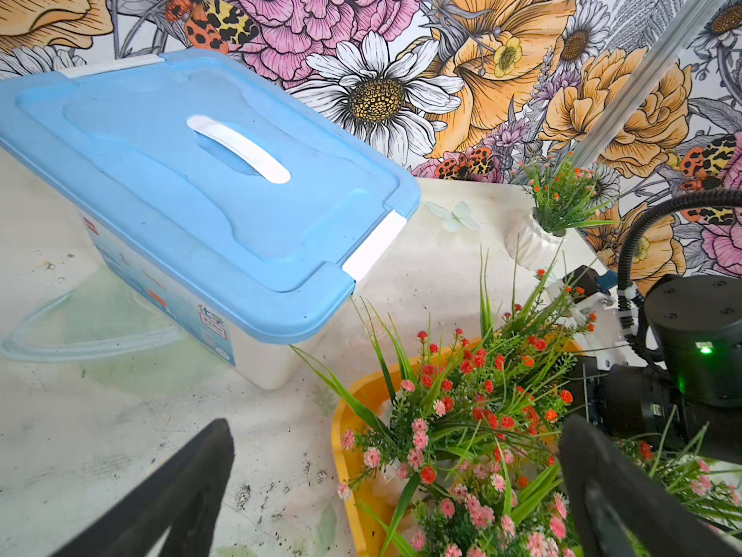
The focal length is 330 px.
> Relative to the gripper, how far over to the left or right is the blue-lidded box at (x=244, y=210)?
left: 5.0 inches
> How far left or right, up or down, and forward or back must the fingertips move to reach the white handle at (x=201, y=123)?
left: 7.5 inches / up: 1.7 inches / forward: 10.8 inches
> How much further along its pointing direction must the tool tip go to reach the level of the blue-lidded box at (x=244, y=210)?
7.7 inches
